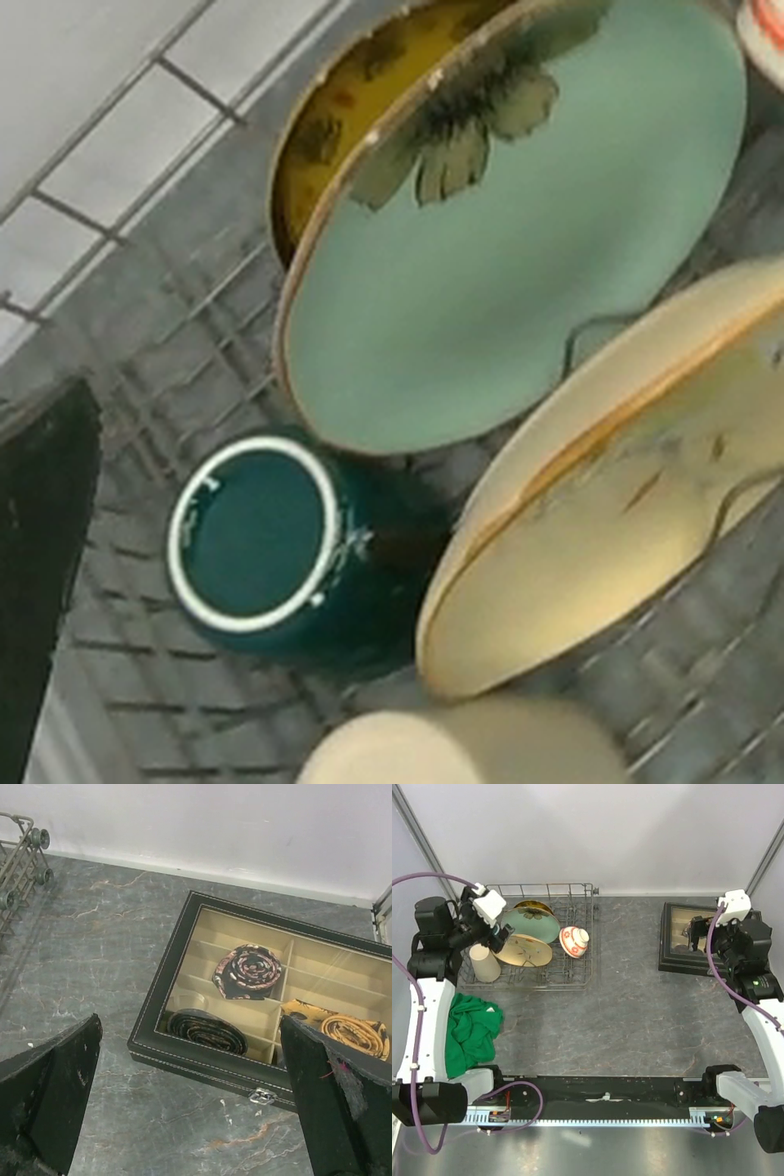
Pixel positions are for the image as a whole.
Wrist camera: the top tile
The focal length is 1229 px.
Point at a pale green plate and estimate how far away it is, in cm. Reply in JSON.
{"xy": [520, 236], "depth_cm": 43.9}
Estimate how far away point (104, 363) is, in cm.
61.4
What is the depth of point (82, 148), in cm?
61.8
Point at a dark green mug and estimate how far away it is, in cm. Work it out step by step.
Pixel: (270, 547)
Edges: (268, 655), (331, 455)
Size in the image = sqrt((331 - 268)**2 + (655 - 455)**2) = 210 px
Actual size ~ 7.1 cm
Distance = focal length * actual size / size in the image = 1229 * 7.1 / 210 = 41.6 cm
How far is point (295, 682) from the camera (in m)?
0.51
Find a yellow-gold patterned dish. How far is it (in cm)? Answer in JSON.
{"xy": [348, 95], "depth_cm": 45.6}
